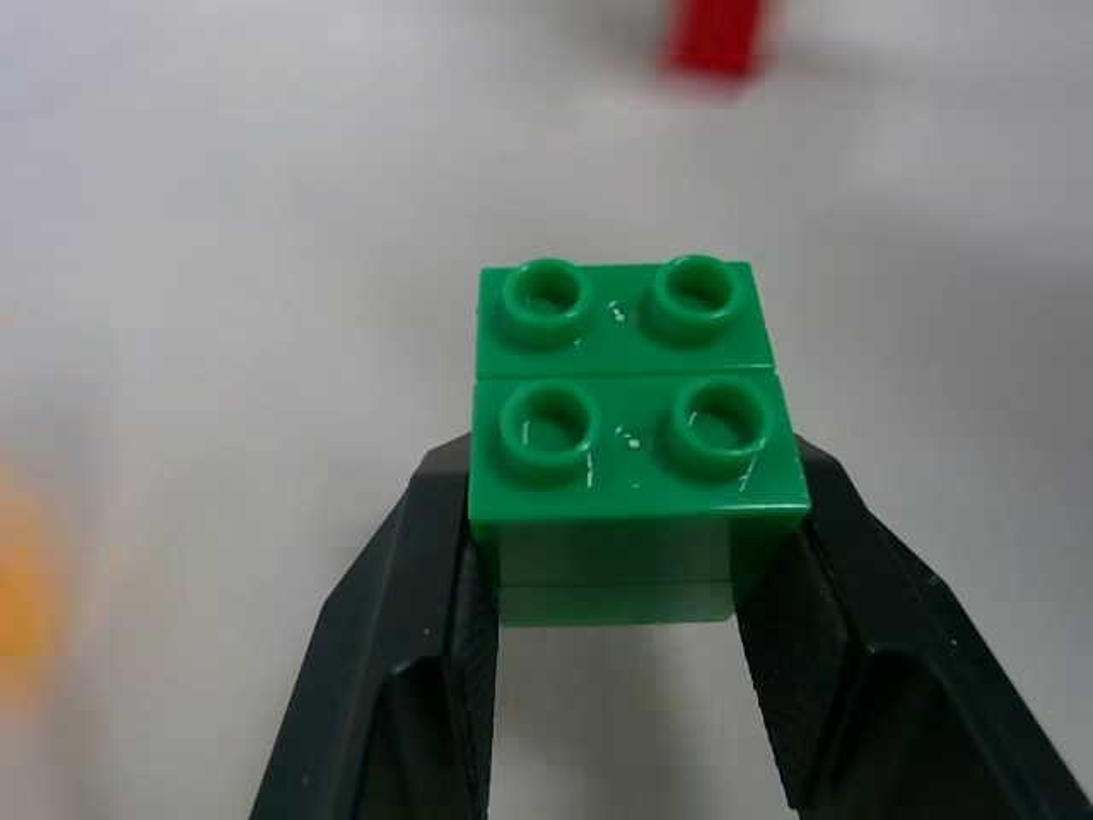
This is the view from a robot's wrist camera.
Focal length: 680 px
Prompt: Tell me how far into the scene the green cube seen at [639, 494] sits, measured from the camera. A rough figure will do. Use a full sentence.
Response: Relative to the camera, the green cube seen at [639, 494] sits at a depth of 0.07 m.

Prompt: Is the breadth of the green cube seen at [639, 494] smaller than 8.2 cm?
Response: Yep.

